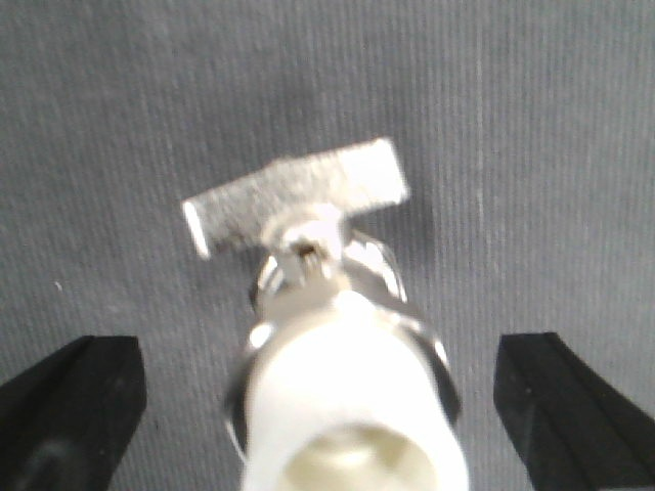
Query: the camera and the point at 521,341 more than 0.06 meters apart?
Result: Yes
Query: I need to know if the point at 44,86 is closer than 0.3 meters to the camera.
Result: Yes
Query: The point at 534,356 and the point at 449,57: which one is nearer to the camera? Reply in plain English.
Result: The point at 534,356 sits closer.
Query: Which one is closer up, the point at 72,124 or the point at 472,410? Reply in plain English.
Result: It looks like the point at 72,124 is nearer.
